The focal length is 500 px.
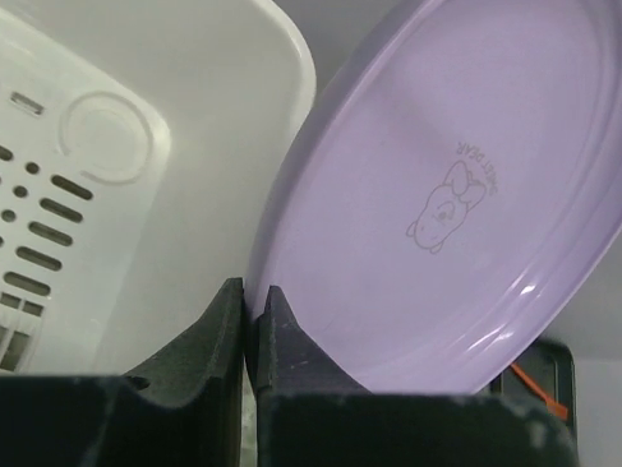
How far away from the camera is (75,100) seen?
35.0 cm

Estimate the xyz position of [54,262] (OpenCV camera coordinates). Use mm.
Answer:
(-174, 20, 327)

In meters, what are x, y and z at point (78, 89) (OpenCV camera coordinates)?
(-0.169, -0.105, 0.352)

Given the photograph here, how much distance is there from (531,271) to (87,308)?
27.9 centimetres

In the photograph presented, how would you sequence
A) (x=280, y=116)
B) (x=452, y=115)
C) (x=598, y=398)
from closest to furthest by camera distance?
(x=452, y=115) → (x=280, y=116) → (x=598, y=398)

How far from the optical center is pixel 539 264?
0.785 feet

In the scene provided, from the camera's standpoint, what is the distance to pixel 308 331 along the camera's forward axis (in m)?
0.170

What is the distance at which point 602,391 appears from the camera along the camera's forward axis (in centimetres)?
87.6

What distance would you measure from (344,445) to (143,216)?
370mm

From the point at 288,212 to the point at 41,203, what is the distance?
27.8cm

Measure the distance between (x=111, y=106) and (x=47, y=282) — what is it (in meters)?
0.139

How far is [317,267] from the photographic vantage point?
15.9cm

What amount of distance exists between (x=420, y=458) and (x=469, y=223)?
18.6cm

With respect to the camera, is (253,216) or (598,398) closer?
(253,216)

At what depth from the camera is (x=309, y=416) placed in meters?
0.032

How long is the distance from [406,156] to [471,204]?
0.053 metres

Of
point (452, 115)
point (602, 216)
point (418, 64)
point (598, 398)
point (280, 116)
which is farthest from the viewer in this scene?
point (598, 398)

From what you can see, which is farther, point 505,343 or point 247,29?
point 247,29

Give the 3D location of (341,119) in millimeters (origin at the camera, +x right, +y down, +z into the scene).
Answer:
(6, -24, 107)

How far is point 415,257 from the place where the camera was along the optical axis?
0.644 feet

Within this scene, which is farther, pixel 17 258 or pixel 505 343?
pixel 17 258

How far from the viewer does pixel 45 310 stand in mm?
319

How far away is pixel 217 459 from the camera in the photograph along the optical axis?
2.43 inches
